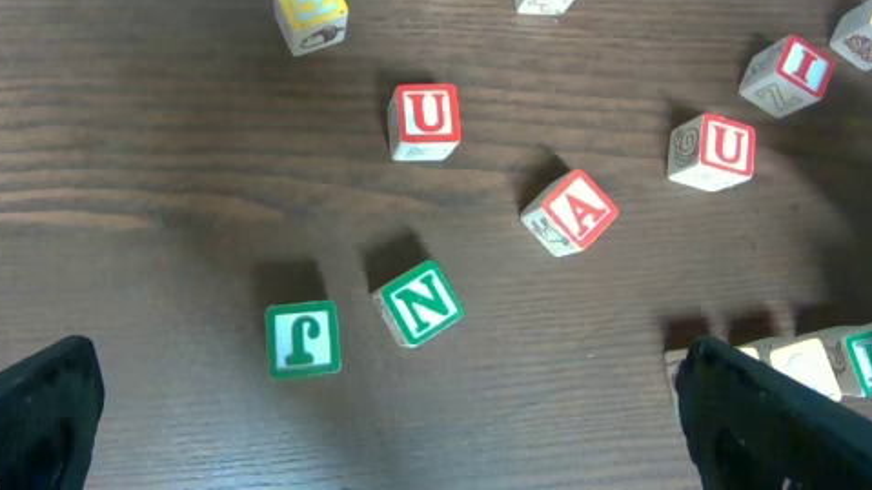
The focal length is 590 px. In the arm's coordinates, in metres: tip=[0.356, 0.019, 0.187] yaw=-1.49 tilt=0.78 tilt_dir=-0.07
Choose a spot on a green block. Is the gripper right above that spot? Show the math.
Green block: pixel (301, 323)
Spot straight below the gripper: (324, 362)
Gap right in the image ≈ -0.011 m
Gap up in the image ≈ 0.016 m
Image right, in the arm's axes = (cos(yaw), sin(yaw)) = (cos(-1.49), sin(-1.49)) = (0.081, -0.997)
Image up, in the arm's axes = (-sin(yaw), cos(yaw)) = (0.997, 0.081)
Move = gap right × image right + gap up × image up = -0.011 × (0.081, -0.997) + 0.016 × (0.997, 0.081) = (0.015, 0.012) m
Goal = tip + move = (0.356, 0.019) + (0.015, 0.012) = (0.371, 0.031) m
Distance to move = √(0.015² + 0.012²) = 0.019 m
Lined up (within 0.02 m)? 0.019 < 0.02, so yes
